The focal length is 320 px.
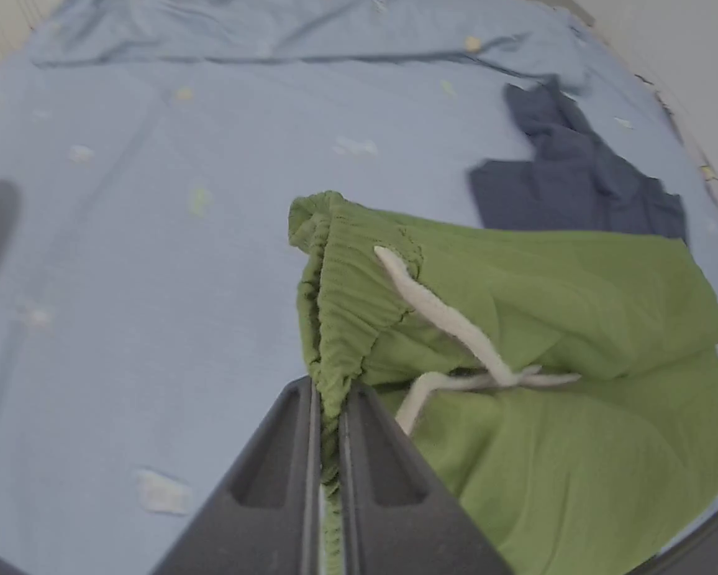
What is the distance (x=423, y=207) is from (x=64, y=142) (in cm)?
54.8

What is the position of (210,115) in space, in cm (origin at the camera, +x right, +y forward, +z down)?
(-21.1, 38.4, -23.9)

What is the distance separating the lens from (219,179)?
0.337 metres

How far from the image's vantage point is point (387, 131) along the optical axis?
39.0 centimetres

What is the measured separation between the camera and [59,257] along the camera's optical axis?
0.276 m

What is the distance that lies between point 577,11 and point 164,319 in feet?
4.879

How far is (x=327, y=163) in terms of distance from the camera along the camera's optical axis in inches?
14.14

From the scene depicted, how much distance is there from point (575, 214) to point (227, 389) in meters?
0.407

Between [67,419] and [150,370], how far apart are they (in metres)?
0.099

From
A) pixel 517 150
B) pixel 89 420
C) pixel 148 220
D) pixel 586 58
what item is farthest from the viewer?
pixel 586 58

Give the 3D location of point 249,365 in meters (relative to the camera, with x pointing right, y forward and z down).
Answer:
(-0.089, 0.263, 0.067)

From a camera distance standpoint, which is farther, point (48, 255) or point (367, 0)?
point (367, 0)

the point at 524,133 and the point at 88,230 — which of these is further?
the point at 524,133

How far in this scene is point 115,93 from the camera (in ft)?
1.313

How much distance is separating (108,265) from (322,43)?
478 millimetres

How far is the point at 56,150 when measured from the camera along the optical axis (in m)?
0.340

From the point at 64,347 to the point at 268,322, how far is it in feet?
0.690

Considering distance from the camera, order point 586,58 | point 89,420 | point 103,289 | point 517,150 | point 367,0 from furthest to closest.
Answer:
1. point 586,58
2. point 367,0
3. point 517,150
4. point 103,289
5. point 89,420

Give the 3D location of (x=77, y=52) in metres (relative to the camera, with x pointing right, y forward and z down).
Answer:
(-0.642, 0.438, -0.506)

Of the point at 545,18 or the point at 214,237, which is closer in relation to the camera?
the point at 214,237

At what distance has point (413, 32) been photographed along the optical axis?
1.497 ft

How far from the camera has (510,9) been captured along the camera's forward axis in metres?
0.483

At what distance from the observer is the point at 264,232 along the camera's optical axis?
12.39 inches
